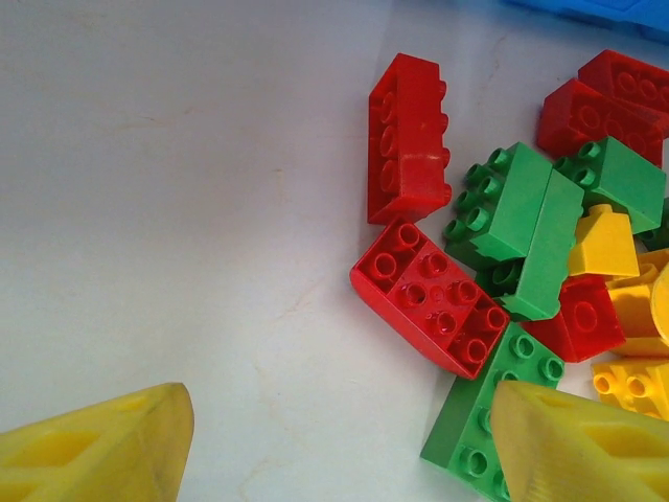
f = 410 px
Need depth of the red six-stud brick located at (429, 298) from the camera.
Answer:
about 0.157 meters
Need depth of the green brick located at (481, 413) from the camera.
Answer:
about 0.153 meters
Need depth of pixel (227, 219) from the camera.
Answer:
about 0.159 meters
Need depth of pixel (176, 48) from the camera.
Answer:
about 0.169 meters
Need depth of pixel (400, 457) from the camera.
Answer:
about 0.159 meters
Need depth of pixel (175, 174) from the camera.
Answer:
about 0.157 meters
